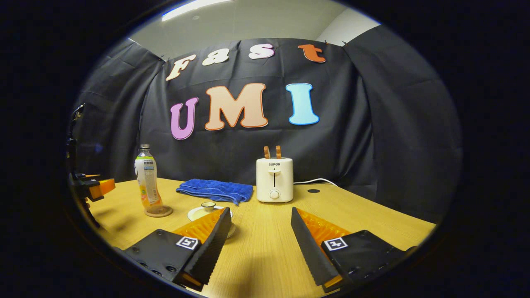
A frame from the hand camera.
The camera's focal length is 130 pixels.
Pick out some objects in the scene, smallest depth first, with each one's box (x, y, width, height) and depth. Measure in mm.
white plate: [187, 206, 49, 32]; 212 mm
white toaster: [256, 157, 38, 46]; 428 mm
blue towel: [176, 179, 77, 27]; 485 mm
black curtain: [136, 38, 240, 161]; 664 mm
blue letter: [286, 83, 33, 42]; 713 mm
orange letter: [205, 83, 63, 47]; 737 mm
white letter: [202, 48, 27, 18]; 774 mm
purple letter: [170, 97, 28, 43]; 808 mm

